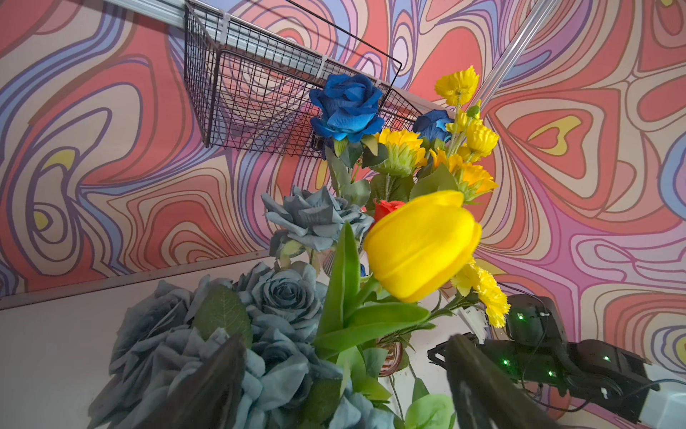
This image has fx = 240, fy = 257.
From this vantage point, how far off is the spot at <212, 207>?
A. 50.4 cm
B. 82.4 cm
A
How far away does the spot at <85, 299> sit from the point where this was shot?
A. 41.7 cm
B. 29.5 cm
A
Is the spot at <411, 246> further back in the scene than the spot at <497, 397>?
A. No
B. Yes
B
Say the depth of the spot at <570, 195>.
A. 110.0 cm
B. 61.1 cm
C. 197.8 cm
B
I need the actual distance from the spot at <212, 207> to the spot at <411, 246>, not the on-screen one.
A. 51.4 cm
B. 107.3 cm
A
